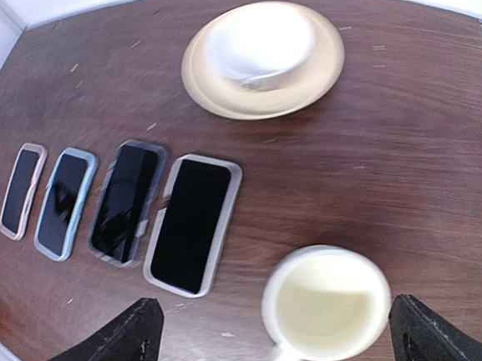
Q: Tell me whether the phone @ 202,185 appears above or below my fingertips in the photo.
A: above
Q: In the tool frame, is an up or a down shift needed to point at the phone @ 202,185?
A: down
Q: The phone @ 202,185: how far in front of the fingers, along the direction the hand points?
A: 0.210 meters
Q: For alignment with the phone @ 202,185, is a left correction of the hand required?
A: yes
